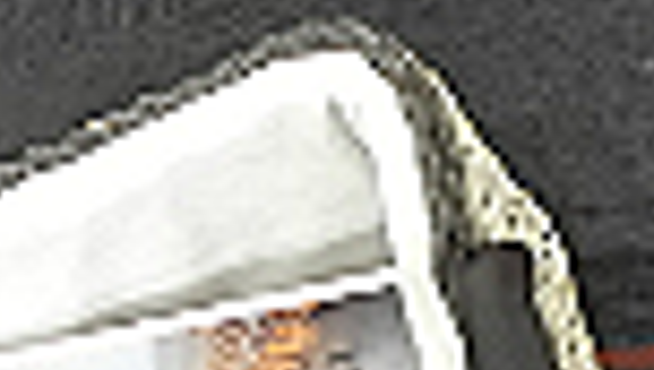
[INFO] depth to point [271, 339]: 0.27 metres
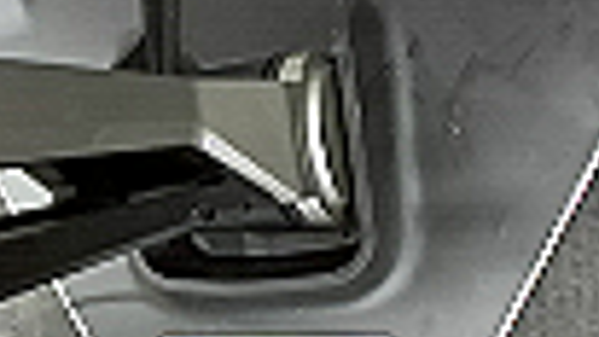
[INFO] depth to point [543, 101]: 0.35 metres
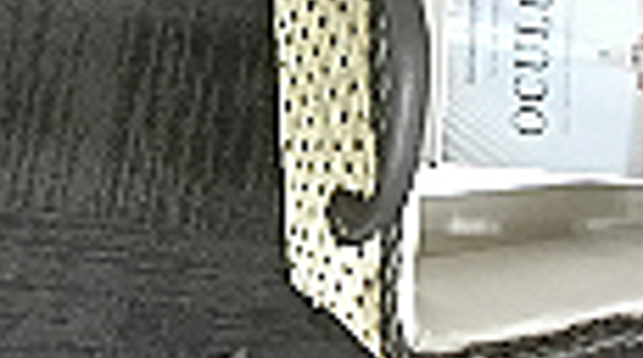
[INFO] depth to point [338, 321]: 0.41 metres
